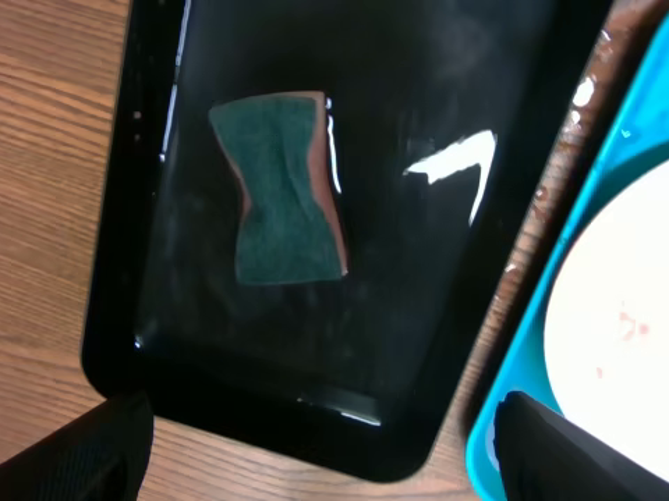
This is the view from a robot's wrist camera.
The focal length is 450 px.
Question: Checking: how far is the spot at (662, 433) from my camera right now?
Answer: 0.252m

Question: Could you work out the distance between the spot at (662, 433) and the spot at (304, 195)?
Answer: 0.237m

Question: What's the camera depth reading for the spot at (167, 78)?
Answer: 0.223m

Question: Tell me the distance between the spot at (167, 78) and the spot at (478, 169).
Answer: 0.162m

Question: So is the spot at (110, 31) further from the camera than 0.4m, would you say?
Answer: No

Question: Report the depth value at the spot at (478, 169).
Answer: 0.228m

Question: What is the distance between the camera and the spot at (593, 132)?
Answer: 0.221m

